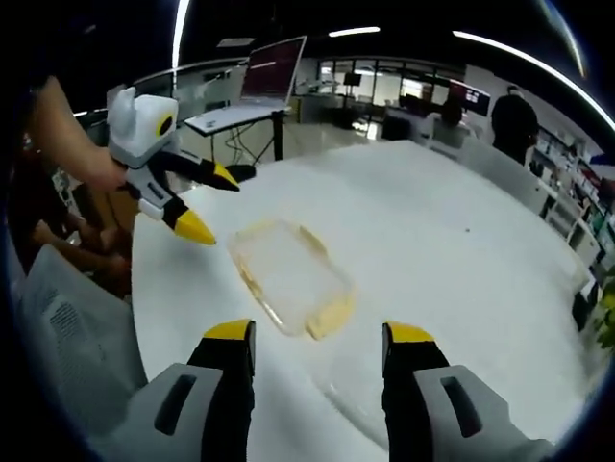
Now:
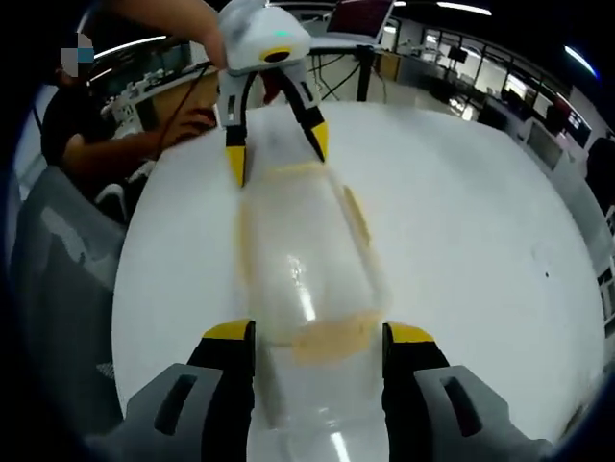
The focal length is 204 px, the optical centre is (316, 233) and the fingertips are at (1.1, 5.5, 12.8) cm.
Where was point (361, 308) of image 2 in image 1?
[340, 294]
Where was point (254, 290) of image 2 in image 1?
[265, 307]
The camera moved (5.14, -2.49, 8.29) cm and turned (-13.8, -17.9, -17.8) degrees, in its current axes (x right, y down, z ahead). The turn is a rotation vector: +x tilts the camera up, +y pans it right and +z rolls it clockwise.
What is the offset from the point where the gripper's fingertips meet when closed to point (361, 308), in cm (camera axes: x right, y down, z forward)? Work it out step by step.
In image 1: (340, 294)
Lens distortion: small
With the camera's turn undone = (340, 294) rotated by (13.8, 17.9, 17.8) degrees = (392, 261)
Shift in y = 261 − 308 = -47 px
Pixels from centre = 261 − 233 = 28 px
Depth = (focal length × move down − pixels from centre × move ahead) / shift = (204 × (-2.49) − 28 × 8.29) / (-47) = (-507.96 − 232.12) / (-47) = -740.08 / (-47) = 15.7 cm
Right of the camera ≈ 3.7 cm
Down from the camera ≈ 6.1 cm
Offset = (right, down, depth) − fingertips = (3.7, 6.1, 15.7) − (1.1, 5.5, 12.8) = (2.6, 0.6, 2.9) cm
Between the fingers? no
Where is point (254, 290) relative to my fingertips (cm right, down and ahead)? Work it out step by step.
In image 1: (265, 307)
Lens distortion: small
With the camera's turn undone = (265, 307) rotated by (13.8, 17.9, 17.8) degrees = (319, 246)
Shift in x = 319 − 254 = 65 px
Pixels from centre = 319 − 316 = 3 px
Depth = (focal length × move right − pixels from centre × move ahead) / shift = (204 × 5.14 − 3 × 8.29) / 65 = (1048.56 − 24.87) / 65 = 1023.69 / 65 = 15.7 cm
Right of the camera ≈ -5.1 cm
Down from the camera ≈ 4.6 cm
Offset = (right, down, depth) − fingertips = (-5.1, 4.6, 15.7) − (1.1, 5.5, 12.8) = (-6.2, -0.9, 2.9) cm
Between the fingers? no
